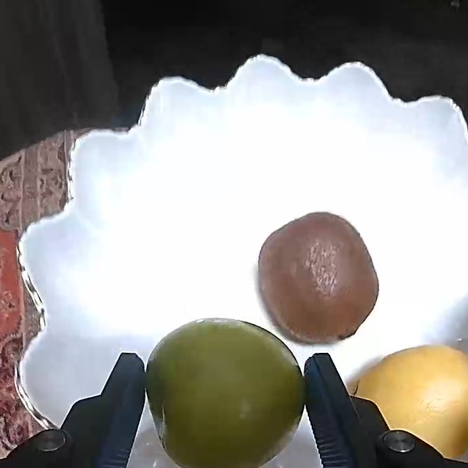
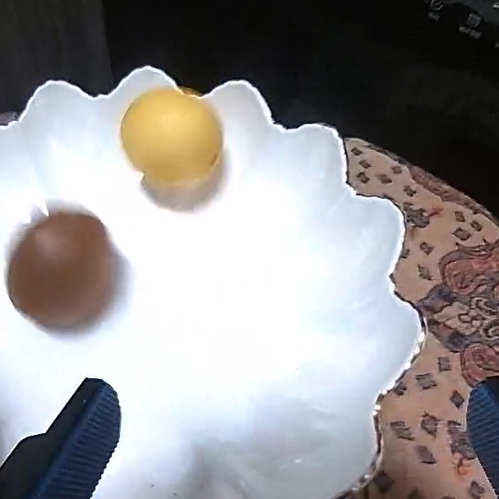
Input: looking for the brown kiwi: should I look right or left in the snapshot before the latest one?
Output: right
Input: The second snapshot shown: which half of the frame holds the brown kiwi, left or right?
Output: left
